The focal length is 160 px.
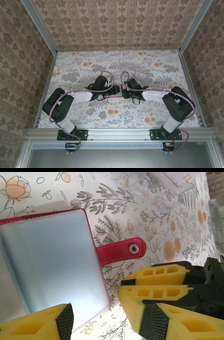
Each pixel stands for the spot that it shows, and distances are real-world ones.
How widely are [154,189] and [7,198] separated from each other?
0.222 meters

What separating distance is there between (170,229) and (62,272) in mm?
227

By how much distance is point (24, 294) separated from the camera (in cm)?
10.6

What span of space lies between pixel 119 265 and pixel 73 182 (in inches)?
4.03

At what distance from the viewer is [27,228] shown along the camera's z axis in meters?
0.108

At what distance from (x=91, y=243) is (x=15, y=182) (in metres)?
0.075

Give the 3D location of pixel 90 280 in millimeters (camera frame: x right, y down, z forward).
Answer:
(-19, 22, 140)

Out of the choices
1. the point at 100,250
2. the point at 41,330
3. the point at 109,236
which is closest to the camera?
the point at 41,330

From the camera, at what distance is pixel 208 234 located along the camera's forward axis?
1.472 feet

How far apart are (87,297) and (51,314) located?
63 millimetres

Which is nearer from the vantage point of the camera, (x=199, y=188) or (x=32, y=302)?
(x=32, y=302)

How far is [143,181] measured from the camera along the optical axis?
237 millimetres

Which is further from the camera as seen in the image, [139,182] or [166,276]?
[139,182]

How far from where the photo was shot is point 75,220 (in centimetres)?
13.0

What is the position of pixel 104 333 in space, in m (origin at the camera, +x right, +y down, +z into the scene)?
(-0.008, 0.081, 0.163)

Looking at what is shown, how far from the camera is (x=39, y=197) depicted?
0.417 feet

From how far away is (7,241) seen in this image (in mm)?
101

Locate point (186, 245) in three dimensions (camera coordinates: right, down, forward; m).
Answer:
(0.158, -0.022, 0.331)

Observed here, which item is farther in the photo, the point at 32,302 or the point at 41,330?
the point at 32,302

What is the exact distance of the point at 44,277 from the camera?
115mm

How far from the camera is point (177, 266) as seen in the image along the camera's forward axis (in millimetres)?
153

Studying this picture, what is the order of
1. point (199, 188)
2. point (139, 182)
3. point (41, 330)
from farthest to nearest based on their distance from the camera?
point (199, 188) > point (139, 182) > point (41, 330)

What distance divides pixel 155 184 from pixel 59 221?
20.8 cm
